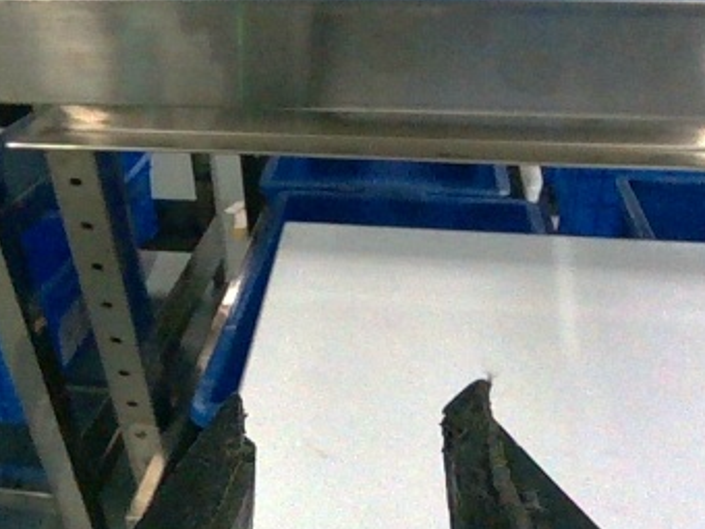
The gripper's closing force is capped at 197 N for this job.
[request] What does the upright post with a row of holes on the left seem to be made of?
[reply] Metal
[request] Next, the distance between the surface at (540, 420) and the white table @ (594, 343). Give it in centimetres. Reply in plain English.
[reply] The real-world distance between the surface at (540, 420) and the white table @ (594, 343) is approximately 7.1 centimetres.
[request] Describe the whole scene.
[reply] Two dark gripper fingers reach in from the bottom, over a flat white surface that looks empty. A shiny metal beam or shelf edge runs across the top, and a metal post with holes stands on the left. Several blue plastic bins can be seen around and behind the white surface.
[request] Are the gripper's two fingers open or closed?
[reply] Open, with a gap between them
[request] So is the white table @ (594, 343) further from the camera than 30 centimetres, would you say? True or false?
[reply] true
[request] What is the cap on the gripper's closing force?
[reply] The closing force is capped at 197 N.
